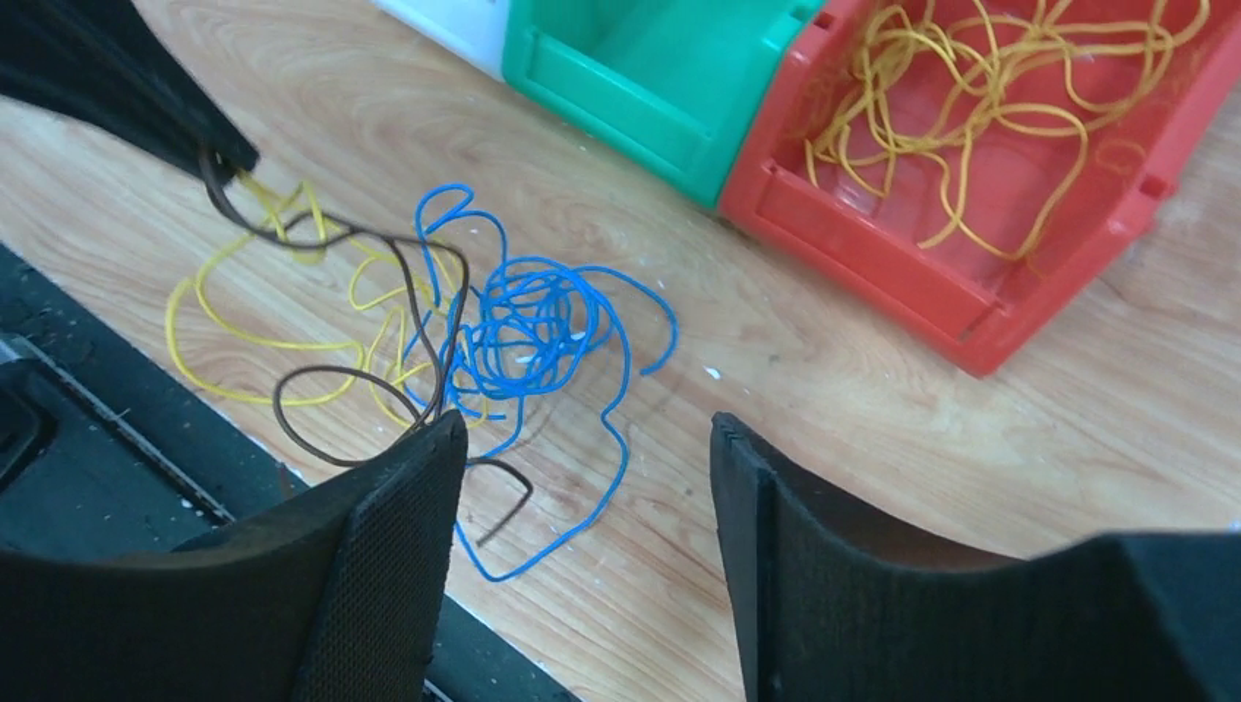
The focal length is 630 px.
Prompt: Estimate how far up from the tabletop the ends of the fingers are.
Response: Approximately 4.6 inches.

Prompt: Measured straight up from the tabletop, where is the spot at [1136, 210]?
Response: Approximately 3.0 inches.

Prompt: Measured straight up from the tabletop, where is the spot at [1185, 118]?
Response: Approximately 3.0 inches.

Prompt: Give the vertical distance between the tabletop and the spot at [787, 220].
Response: Approximately 1.5 inches.

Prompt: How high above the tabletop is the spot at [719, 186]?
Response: Approximately 1.4 inches.

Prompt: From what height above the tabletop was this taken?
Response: Approximately 10.4 inches.

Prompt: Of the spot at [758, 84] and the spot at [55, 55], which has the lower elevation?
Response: The spot at [758, 84].

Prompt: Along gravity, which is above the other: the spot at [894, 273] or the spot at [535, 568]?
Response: The spot at [894, 273].

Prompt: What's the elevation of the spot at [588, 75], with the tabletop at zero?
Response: Approximately 1.7 inches.

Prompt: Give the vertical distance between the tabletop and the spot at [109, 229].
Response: Approximately 0.0 inches.

